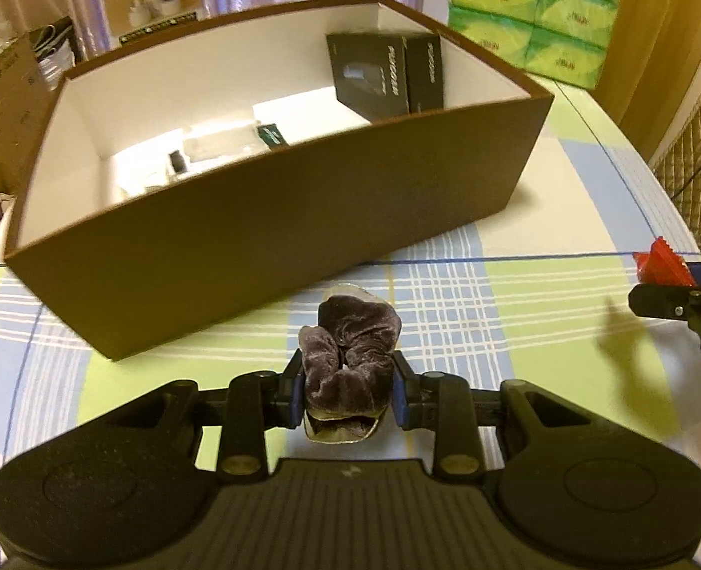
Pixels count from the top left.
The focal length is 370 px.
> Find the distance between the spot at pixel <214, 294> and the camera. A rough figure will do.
Maybe 21 centimetres.
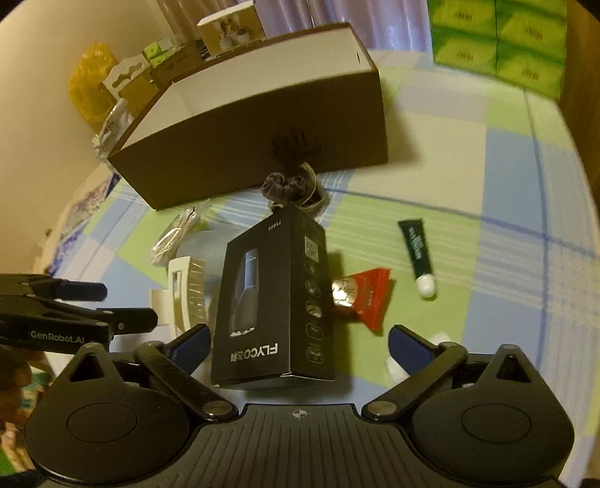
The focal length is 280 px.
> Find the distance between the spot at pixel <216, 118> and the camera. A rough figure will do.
Maybe 25 centimetres.
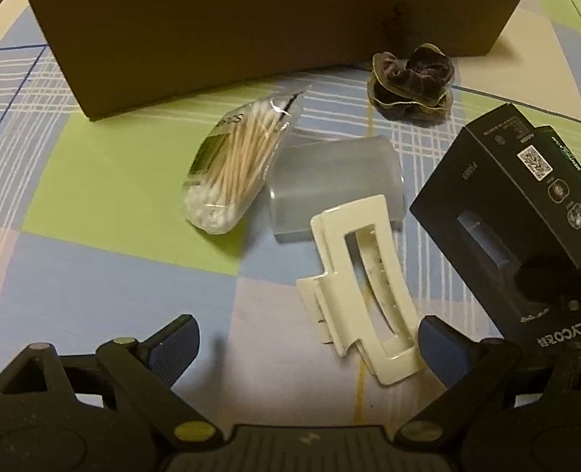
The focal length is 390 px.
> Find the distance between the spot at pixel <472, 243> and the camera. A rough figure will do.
Maybe 19 centimetres.
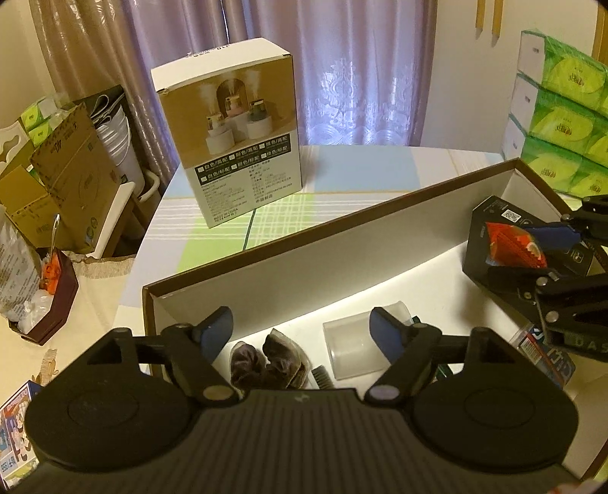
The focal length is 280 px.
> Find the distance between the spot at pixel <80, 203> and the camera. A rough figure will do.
Maybe 71 centimetres.
